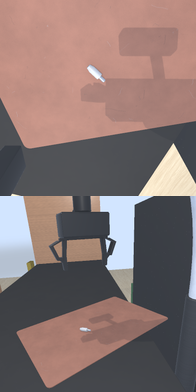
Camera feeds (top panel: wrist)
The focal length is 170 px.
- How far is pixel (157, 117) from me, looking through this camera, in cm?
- roughly 30.2 cm
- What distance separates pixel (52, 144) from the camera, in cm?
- roughly 33.5 cm
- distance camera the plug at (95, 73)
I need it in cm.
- roughly 26.2 cm
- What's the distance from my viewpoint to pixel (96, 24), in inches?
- roughly 9.6 in
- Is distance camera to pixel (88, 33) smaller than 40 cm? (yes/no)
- yes
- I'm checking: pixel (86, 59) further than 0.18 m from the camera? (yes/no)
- yes
